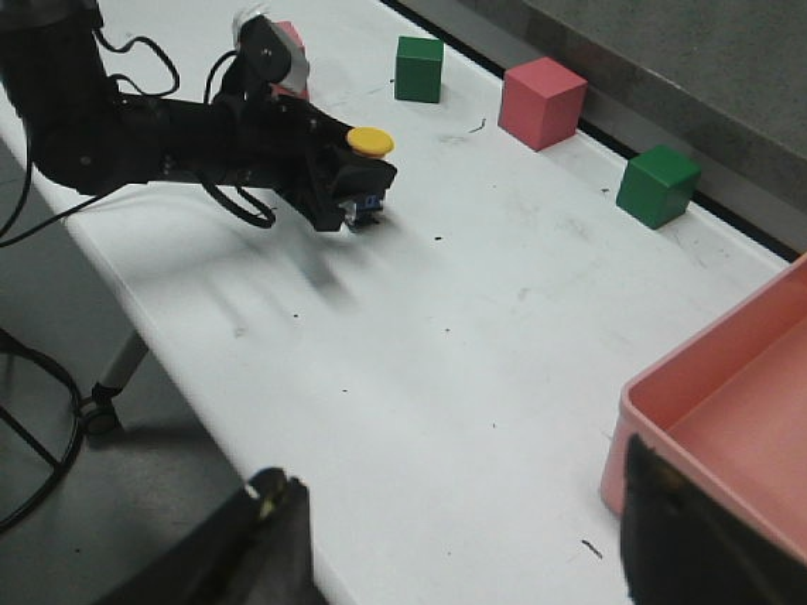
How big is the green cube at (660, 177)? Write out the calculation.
Real size ≈ 6.6 cm
Opposite edges: (640, 219), (674, 152)
Size in pixels = √((674 - 640)² + (219 - 152)²) = 75 px
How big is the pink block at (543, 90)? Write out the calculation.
Real size ≈ 8.9 cm
Opposite edges: (529, 146), (551, 59)
Size in pixels = √((551 - 529)² + (146 - 59)²) = 90 px
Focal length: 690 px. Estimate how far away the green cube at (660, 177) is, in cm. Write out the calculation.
Depth = focal length × real size / size in pixels = 690 × 6.6 / 75 = 60.7 cm
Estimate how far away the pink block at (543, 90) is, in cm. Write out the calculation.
Depth = focal length × real size / size in pixels = 690 × 8.9 / 90 = 68.2 cm
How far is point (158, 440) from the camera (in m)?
1.278
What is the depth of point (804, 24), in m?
0.747
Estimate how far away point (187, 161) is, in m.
0.475
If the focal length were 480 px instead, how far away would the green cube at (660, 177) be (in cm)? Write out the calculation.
Depth = focal length × real size / size in pixels = 480 × 6.6 / 75 = 42.2 cm
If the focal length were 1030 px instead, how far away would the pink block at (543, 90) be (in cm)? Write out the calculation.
Depth = focal length × real size / size in pixels = 1030 × 8.9 / 90 = 101.9 cm
